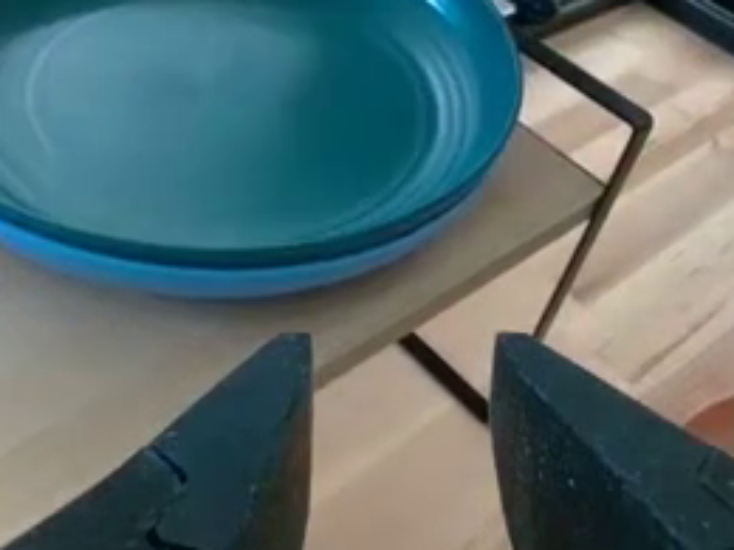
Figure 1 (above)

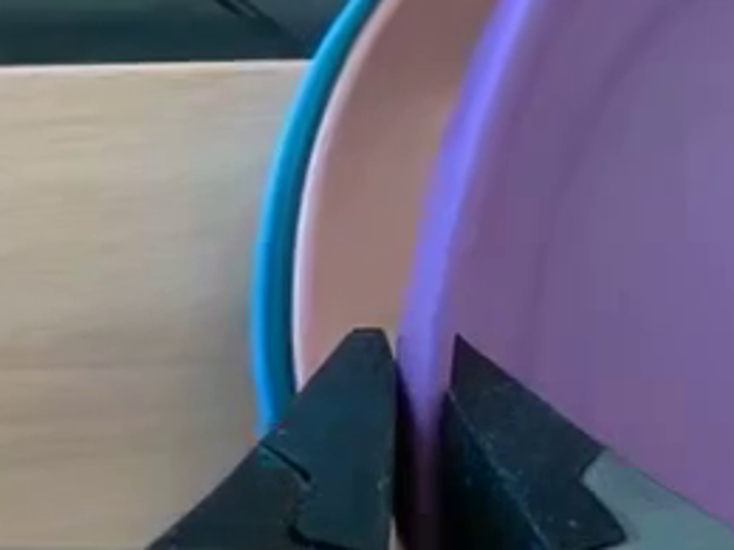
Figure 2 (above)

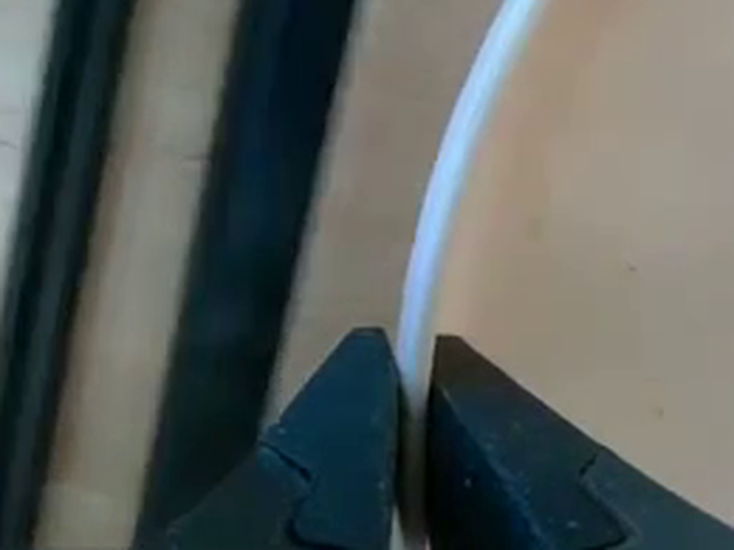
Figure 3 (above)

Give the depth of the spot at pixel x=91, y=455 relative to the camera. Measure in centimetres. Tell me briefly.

I'd say 30.5 centimetres.

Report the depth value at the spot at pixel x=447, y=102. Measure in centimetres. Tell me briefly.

The depth is 14.8 centimetres.

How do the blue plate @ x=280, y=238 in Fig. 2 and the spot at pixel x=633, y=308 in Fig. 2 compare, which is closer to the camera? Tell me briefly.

Pretty sure it's the spot at pixel x=633, y=308 in Fig. 2.

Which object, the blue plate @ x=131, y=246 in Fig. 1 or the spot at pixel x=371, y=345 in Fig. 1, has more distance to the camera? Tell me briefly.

The spot at pixel x=371, y=345 in Fig. 1, by depth.

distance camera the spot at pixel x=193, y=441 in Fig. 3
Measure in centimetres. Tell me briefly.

The depth is 29.7 centimetres.

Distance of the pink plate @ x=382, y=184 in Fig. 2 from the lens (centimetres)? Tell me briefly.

It's 17.6 centimetres away.

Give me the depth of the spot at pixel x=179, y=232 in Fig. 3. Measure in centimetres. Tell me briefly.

Roughly 29.7 centimetres from the viewpoint.

